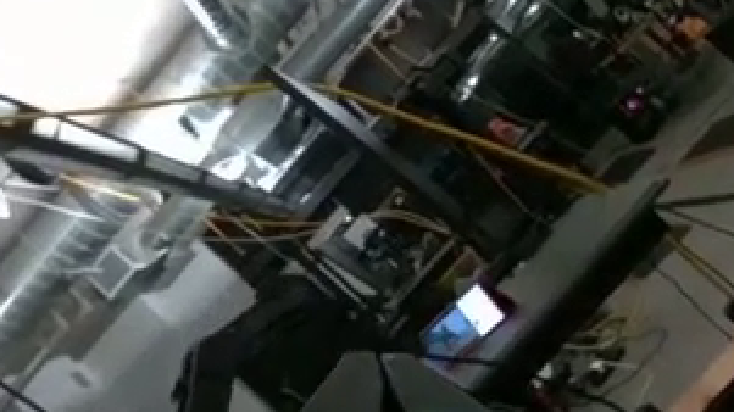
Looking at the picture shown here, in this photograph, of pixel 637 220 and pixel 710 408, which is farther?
pixel 637 220

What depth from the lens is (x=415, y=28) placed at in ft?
16.144

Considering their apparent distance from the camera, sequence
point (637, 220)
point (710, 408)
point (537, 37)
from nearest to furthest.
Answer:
point (710, 408), point (637, 220), point (537, 37)

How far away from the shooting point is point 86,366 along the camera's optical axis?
172.89 inches

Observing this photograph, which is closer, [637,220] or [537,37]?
[637,220]

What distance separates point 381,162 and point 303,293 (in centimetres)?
58.8

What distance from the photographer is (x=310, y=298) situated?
705 millimetres

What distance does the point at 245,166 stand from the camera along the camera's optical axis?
4590 millimetres

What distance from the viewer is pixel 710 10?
14.517 feet

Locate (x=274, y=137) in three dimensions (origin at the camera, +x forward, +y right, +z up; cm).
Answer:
(467.1, -55.5, 39.9)

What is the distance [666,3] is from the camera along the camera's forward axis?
4.656 metres

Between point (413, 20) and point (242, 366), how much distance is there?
4397 mm

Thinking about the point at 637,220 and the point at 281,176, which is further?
the point at 281,176

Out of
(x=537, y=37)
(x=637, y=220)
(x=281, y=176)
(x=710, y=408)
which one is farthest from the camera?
(x=537, y=37)

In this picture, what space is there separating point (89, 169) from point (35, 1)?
0.744 meters

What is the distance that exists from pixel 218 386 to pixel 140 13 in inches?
138.65

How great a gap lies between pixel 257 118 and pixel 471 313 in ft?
11.455

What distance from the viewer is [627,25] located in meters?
4.788

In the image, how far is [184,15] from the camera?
4.217 m

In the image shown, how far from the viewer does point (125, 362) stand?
4.403 meters

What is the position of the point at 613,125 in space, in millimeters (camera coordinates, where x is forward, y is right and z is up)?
(4877, 1463, 476)

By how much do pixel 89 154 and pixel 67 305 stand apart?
1.429 meters

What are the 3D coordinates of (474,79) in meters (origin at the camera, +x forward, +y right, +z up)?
(4.898, 0.638, 0.763)
